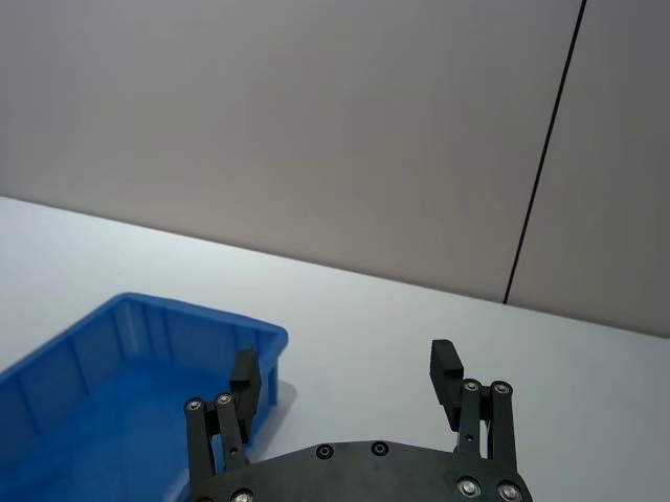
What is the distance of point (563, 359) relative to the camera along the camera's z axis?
454mm

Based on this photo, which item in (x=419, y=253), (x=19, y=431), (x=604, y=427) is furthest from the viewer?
(x=419, y=253)

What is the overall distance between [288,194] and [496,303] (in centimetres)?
33.6

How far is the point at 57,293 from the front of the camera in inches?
20.30

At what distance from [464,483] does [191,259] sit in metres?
0.577

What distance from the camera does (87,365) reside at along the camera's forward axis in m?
0.354

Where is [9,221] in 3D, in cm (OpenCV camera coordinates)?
(-55.7, -5.2, 69.3)

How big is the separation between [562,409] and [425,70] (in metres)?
0.424

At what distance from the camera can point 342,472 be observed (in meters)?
0.098

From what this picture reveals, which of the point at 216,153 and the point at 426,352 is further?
the point at 216,153

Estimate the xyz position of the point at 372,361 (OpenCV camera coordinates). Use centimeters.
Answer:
(3.7, 11.6, 43.3)

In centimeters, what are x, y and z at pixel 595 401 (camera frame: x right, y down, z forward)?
(25.2, 14.7, 39.8)

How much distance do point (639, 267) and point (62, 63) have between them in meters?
0.897

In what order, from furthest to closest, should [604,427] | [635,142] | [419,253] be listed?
[419,253], [635,142], [604,427]

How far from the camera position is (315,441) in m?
0.338

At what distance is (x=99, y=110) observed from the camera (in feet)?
2.180

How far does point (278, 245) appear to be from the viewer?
662 millimetres

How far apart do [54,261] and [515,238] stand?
0.650 meters

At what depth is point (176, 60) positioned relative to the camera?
1.969 ft

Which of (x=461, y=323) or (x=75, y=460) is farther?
(x=461, y=323)

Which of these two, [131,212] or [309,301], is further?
[131,212]

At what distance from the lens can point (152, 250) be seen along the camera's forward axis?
0.632 m

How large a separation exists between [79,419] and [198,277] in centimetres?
25.4
